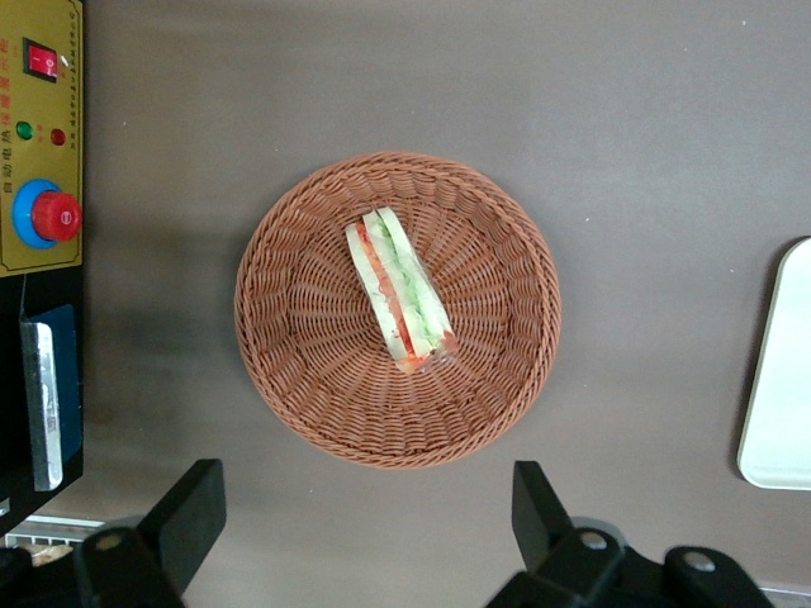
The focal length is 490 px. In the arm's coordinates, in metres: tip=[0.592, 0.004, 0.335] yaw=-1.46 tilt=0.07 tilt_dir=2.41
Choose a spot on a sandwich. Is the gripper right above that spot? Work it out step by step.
Sandwich: pixel (399, 291)
Spot straight below the gripper: (407, 311)
Gap right in the picture ≈ -0.006 m
Gap up in the picture ≈ 0.015 m
Picture right, in the arm's axes = (cos(yaw), sin(yaw)) = (cos(-1.46), sin(-1.46)) = (0.111, -0.994)
Picture up, in the arm's axes = (-sin(yaw), cos(yaw)) = (0.994, 0.111)
Move = gap right * picture right + gap up * picture up = -0.006 * (0.111, -0.994) + 0.015 * (0.994, 0.111) = (0.014, 0.008) m
Goal = tip + move = (0.592, 0.004) + (0.014, 0.008) = (0.606, 0.012) m
Distance to move = sqrt(0.014^2 + 0.008^2) = 0.016 m
Lined up (within 0.02 m)? 0.016 < 0.02, so yes
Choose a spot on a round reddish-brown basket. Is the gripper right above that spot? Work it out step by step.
Round reddish-brown basket: pixel (292, 366)
Spot straight below the gripper: (407, 311)
Gap right in the picture ≈ -0.118 m
Gap up in the picture ≈ -0.069 m
Picture right, in the arm's axes = (cos(yaw), sin(yaw)) = (cos(-1.46), sin(-1.46)) = (0.111, -0.994)
Picture up, in the arm's axes = (-sin(yaw), cos(yaw)) = (0.994, 0.111)
Move = gap right * picture right + gap up * picture up = -0.118 * (0.111, -0.994) + (-0.069) * (0.994, 0.111) = (-0.082, 0.110) m
Goal = tip + move = (0.592, 0.004) + (-0.082, 0.110) = (0.510, 0.114) m
Distance to move = sqrt((-0.082)^2 + 0.110^2) = 0.137 m
Lined up (within 0.02 m)? 0.137 >= 0.02, so no
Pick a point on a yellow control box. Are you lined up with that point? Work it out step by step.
Yellow control box: pixel (39, 139)
Spot straight below the gripper: (407, 311)
Gap right in the picture ≈ -0.301 m
Gap up in the picture ≈ 0.143 m
Picture right, in the arm's axes = (cos(yaw), sin(yaw)) = (cos(-1.46), sin(-1.46)) = (0.111, -0.994)
Picture up, in the arm's axes = (-sin(yaw), cos(yaw)) = (0.994, 0.111)
Move = gap right * picture right + gap up * picture up = -0.301 * (0.111, -0.994) + 0.143 * (0.994, 0.111) = (0.109, 0.315) m
Goal = tip + move = (0.592, 0.004) + (0.109, 0.315) = (0.701, 0.319) m
Distance to move = sqrt(0.109^2 + 0.315^2) = 0.333 m
Lined up (within 0.02 m)? 0.333 >= 0.02, so no
